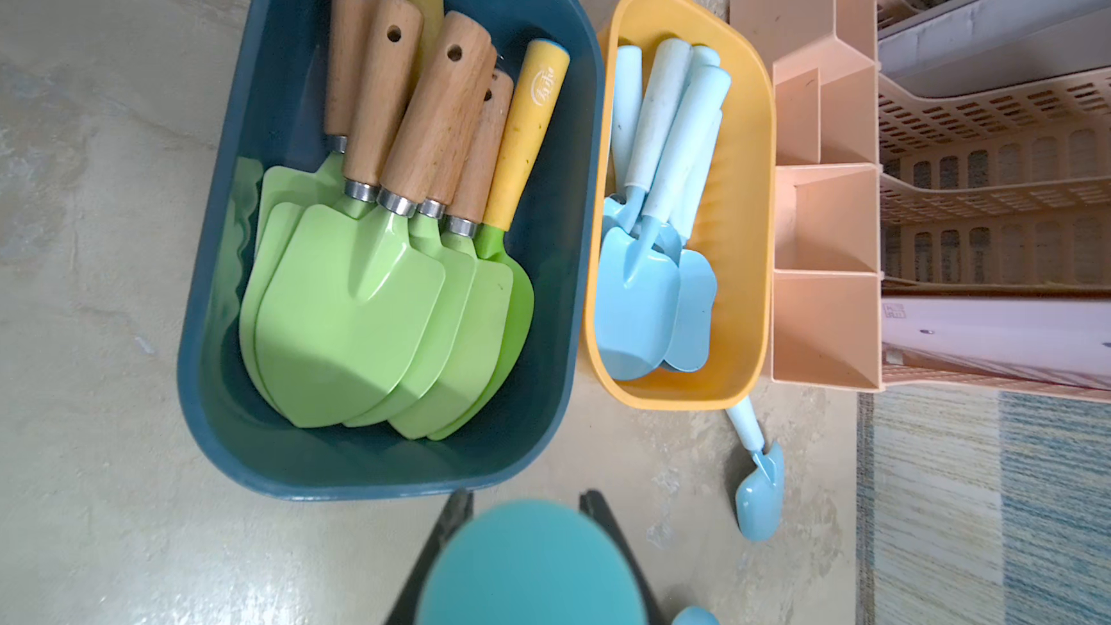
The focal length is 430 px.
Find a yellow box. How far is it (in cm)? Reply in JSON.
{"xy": [745, 159], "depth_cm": 32.9}
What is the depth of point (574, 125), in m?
0.250
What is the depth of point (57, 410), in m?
0.176
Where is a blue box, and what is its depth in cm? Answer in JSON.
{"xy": [202, 293], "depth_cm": 14.7}
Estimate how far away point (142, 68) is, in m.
0.195
